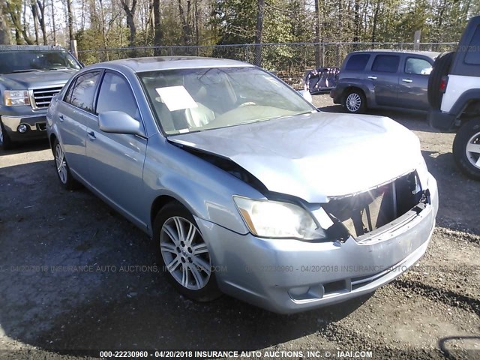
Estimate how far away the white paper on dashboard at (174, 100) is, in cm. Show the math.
Opposite edges: (155, 89), (197, 106)
Actual size: about 39.2 cm
Apparent size = sqrt((197 - 155)^2 + (106 - 89)^2) = 45 px
Focal length: about 420 px
Distance from the camera = focal length * actual size / apparent size = 420 * 39.2 / 45 = 365.9 cm
